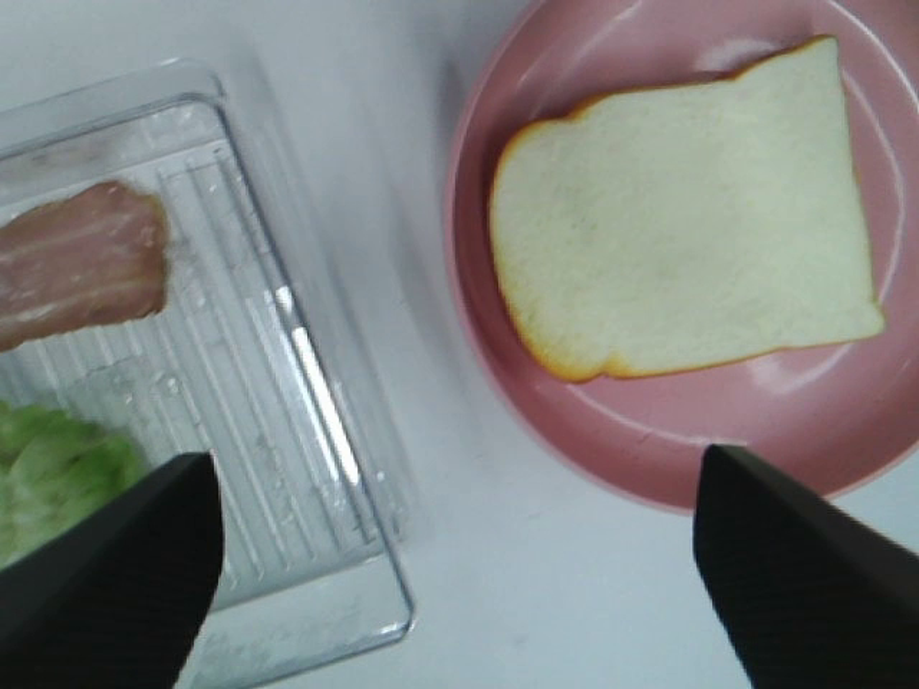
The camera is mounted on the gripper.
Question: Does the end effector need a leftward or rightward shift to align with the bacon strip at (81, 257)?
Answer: Left

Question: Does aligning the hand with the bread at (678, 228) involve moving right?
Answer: Yes

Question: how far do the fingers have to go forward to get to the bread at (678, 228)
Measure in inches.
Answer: 5.4 inches

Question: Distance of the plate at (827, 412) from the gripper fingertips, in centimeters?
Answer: 21.3 centimeters

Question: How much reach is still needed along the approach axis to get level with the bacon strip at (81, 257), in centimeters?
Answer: 14.4 centimeters

